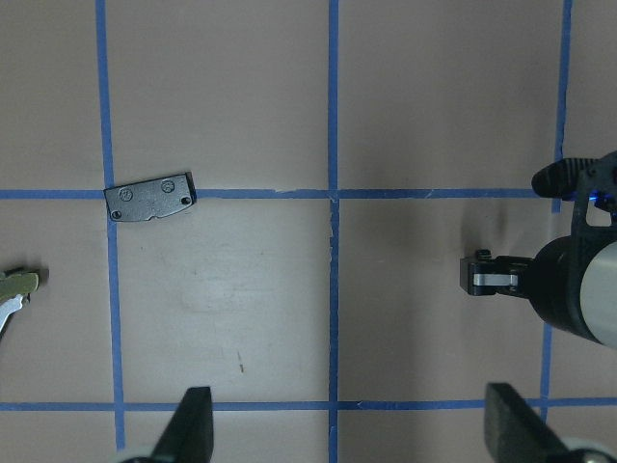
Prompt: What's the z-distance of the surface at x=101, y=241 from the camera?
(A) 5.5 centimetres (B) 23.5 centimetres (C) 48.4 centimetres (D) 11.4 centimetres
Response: C

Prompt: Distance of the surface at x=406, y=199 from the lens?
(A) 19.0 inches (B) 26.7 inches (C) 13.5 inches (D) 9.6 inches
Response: A

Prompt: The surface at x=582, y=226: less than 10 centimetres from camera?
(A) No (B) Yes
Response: A

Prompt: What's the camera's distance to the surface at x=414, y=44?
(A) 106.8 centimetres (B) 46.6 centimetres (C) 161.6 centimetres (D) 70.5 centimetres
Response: B

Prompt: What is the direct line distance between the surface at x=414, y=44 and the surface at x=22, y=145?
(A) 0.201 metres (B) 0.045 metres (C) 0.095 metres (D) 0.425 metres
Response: D

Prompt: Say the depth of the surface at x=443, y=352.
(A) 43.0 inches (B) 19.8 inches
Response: B

